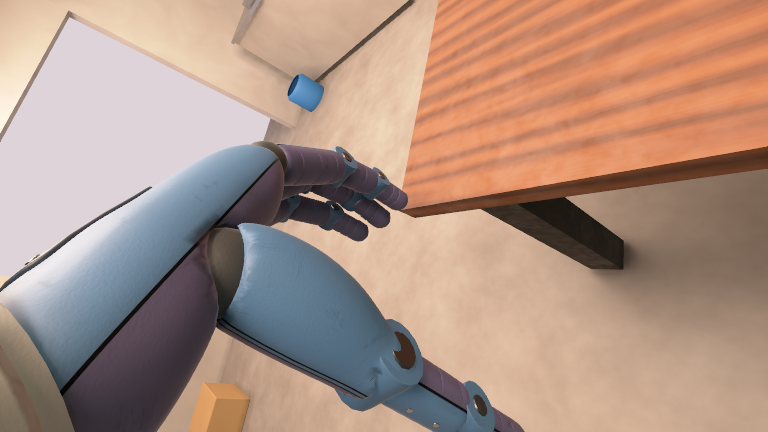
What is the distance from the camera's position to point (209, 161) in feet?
0.341

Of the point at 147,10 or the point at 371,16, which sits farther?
the point at 147,10

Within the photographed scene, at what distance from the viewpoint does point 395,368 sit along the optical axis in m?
0.099

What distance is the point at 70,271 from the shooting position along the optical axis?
6.1cm

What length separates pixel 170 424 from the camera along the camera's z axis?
3025 millimetres

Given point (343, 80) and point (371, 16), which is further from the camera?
point (343, 80)

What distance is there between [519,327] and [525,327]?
2.3cm

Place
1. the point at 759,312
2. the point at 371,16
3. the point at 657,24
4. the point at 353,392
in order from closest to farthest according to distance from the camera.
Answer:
the point at 353,392 < the point at 657,24 < the point at 759,312 < the point at 371,16

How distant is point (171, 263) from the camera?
2.77 inches

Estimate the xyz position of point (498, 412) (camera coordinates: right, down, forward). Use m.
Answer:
(0.042, 0.072, 0.131)

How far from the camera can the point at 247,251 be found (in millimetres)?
83

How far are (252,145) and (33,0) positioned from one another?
13.449 ft

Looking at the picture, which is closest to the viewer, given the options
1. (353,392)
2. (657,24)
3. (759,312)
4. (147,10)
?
(353,392)

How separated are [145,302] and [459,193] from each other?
58.9 cm

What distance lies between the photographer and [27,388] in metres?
0.048

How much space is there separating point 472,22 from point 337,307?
2.700 ft

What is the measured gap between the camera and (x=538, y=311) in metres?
1.211

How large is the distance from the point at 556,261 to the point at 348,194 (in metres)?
1.189

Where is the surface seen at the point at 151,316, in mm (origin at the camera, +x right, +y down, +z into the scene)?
(-41, 18, 63)

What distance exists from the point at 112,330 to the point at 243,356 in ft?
11.266

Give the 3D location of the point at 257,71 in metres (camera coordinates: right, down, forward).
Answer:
(-1.363, -1.556, 3.820)

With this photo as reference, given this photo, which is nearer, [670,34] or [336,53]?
[670,34]

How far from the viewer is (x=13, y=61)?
104.34 inches
